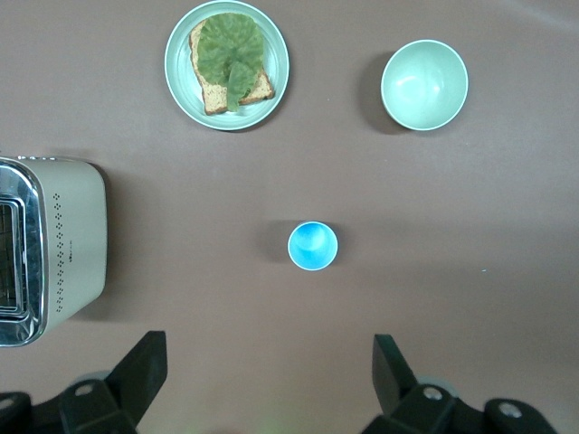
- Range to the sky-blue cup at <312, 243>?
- 0.615 m
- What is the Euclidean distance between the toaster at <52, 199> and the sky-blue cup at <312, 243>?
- 0.391 m
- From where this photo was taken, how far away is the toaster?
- 0.459 m
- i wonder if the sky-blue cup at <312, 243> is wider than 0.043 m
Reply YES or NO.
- YES
